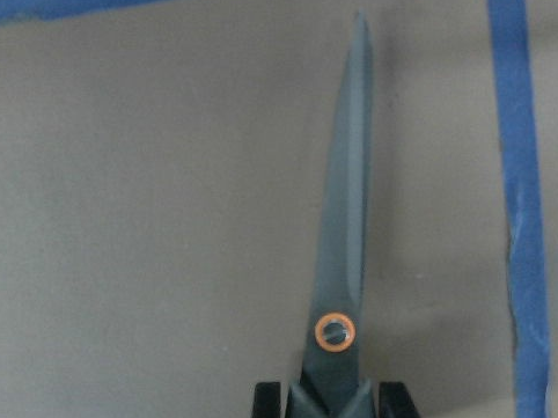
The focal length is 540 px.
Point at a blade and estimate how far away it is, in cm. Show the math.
Location: (329, 373)
Edge pixels: (326, 407), (370, 50)
Size in the image = √((370 − 326)² + (407 − 50)²) = 360 px
Real size ≈ 10.0 cm
Distance = focal length × real size ÷ size in the image = 540 × 10.0 ÷ 360 = 15.0 cm
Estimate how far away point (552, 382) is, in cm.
16.5
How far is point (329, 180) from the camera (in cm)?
14.8
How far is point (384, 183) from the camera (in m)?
0.155
